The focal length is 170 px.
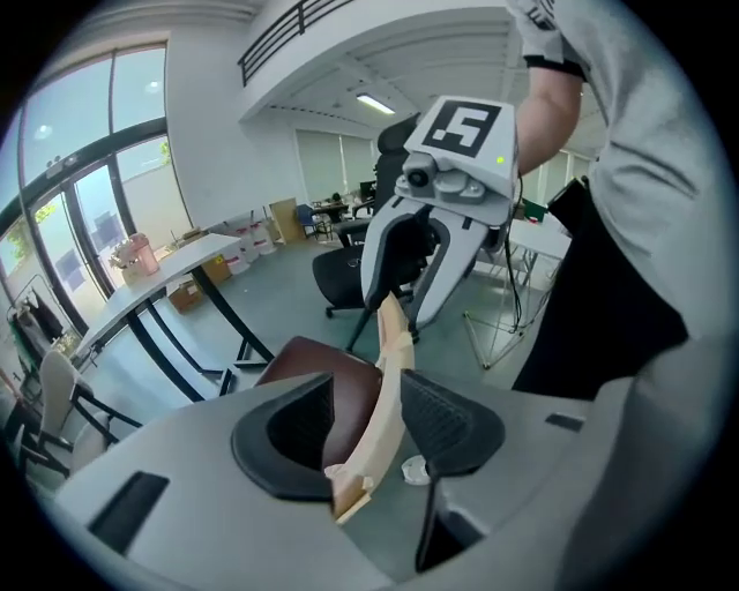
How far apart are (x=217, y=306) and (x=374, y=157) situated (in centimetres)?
712.3

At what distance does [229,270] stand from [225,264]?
0.10 m

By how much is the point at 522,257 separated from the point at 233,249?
3639 mm

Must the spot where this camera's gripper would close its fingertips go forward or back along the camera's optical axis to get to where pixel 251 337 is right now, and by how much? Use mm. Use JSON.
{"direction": "forward", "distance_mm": 679}

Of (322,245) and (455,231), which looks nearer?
(455,231)

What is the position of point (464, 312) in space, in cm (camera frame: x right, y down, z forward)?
(72.8, 16.2, 117.8)

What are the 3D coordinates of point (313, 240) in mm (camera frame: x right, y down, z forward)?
(-1079, -1024, 3424)

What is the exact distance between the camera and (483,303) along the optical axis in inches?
48.55

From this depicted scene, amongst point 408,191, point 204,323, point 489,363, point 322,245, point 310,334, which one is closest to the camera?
point 408,191

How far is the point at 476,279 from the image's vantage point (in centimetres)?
149.4

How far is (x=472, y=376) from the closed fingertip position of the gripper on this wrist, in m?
0.98

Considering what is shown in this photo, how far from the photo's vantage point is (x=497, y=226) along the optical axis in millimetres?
106

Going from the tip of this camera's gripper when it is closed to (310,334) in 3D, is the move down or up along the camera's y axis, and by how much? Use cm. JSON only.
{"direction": "down", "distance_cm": 26.1}

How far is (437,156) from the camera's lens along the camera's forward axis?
111 millimetres

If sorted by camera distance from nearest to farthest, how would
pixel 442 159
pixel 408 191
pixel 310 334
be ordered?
pixel 442 159 → pixel 408 191 → pixel 310 334

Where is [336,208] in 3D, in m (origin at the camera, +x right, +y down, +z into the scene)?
(-0.186, -0.520, 1.034)

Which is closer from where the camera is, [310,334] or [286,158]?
[310,334]

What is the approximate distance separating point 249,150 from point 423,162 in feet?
13.16

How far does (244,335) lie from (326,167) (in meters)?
4.89

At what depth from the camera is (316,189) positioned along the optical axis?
13.286 ft

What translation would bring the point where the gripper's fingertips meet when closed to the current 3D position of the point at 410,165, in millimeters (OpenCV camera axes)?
(28, -154, 11)

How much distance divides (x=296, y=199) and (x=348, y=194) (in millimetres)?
2114

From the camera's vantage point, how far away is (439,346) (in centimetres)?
98.9

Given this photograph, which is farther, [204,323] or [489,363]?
[204,323]

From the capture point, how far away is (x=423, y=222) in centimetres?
15.4

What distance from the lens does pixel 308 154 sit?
3490mm

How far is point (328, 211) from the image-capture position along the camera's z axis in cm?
103.4
